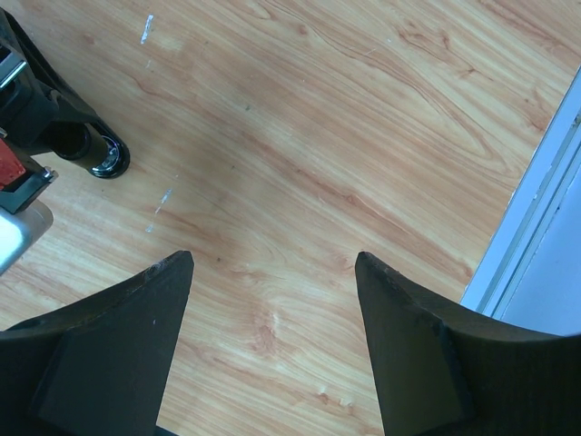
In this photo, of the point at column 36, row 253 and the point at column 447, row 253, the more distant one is the point at column 447, row 253.
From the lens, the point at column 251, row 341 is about 32 cm away.
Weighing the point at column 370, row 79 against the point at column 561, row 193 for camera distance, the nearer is the point at column 370, row 79.
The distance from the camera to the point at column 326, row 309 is 33 cm.
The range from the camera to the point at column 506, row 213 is 35 cm.
